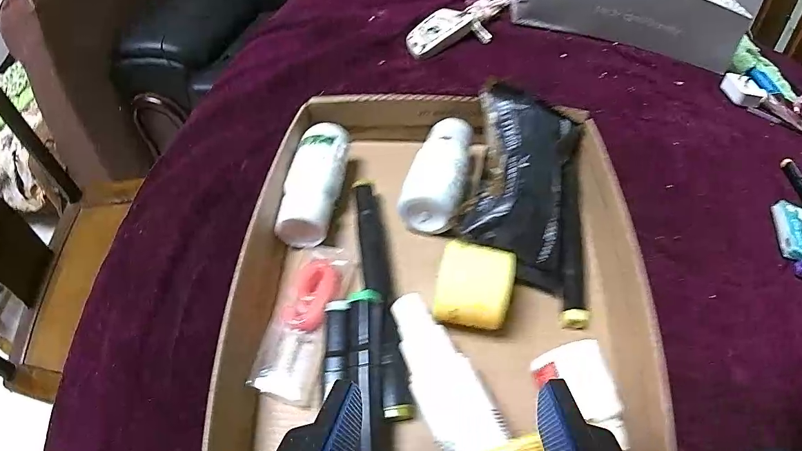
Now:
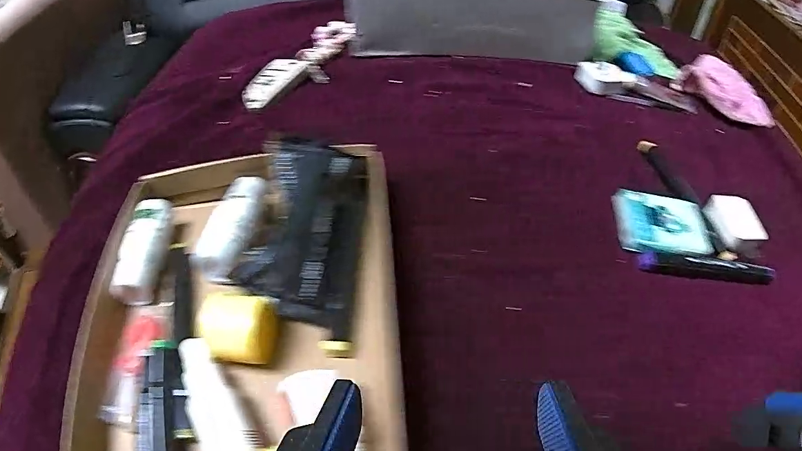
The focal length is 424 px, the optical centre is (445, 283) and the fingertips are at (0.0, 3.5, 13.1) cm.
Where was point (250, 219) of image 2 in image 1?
[464, 164]
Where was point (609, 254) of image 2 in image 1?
[771, 258]
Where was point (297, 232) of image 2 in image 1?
[532, 187]
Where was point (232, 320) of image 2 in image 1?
[479, 276]
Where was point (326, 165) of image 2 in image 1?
[553, 122]
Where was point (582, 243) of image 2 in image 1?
[751, 244]
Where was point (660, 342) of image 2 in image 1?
out of view
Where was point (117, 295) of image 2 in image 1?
[282, 232]
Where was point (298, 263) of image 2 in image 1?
[536, 221]
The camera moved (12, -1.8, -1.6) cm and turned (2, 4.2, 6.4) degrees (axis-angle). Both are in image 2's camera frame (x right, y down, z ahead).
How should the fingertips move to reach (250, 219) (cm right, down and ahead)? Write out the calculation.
Same point in image 1: (464, 164)
Lens distortion: too large to triangulate
Depth by eye: about 26.6 cm
Right of the camera: about -13.3 cm
Down from the camera: about -4.4 cm
Offset = (right, down, depth) - fingertips = (-13.3, -4.4, 26.6) - (0.0, 3.5, 13.1) = (-13.3, -7.9, 13.5) cm
Would closing now pinch that exact spot? no
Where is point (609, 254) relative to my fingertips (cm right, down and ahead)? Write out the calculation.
Same point in image 1: (771, 258)
Lens distortion: too large to triangulate
Depth by eye: about 30.6 cm
Right of the camera: about 12.5 cm
Down from the camera: about -2.2 cm
Offset = (right, down, depth) - fingertips = (12.5, -2.2, 30.6) - (0.0, 3.5, 13.1) = (12.5, -5.7, 17.5) cm
Would closing now pinch that exact spot? no
